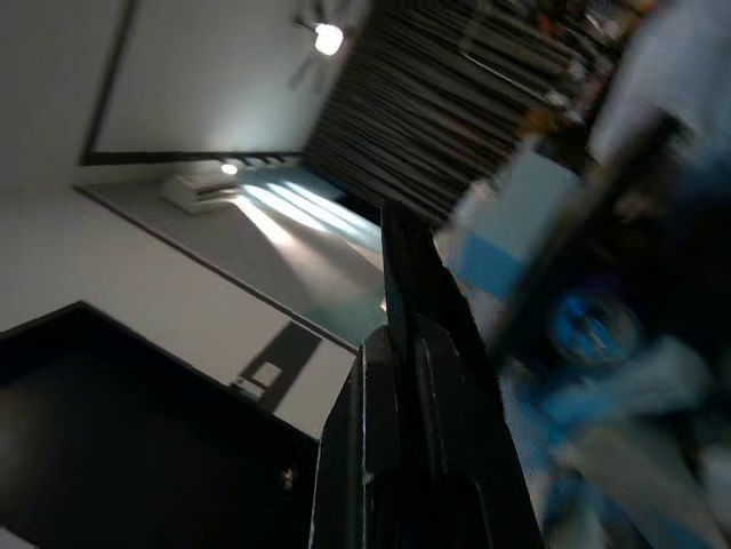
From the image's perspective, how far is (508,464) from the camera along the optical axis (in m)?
0.066

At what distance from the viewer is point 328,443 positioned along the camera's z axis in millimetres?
75

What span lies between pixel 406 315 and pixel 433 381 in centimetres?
2.1

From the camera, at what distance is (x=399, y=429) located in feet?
0.230

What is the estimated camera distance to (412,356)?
0.274ft

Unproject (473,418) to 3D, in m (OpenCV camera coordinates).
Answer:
(0.017, 0.023, 0.071)

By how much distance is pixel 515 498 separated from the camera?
0.062 metres

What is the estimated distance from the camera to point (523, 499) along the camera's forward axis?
62 mm

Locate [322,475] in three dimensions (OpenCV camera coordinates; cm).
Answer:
(-0.7, 3.2, 7.1)

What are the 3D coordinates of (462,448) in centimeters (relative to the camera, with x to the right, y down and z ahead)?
(1.4, 2.6, 6.6)

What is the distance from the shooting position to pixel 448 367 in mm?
79

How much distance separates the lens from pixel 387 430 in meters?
0.070

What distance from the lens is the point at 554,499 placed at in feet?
1.033

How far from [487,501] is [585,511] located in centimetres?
29.1
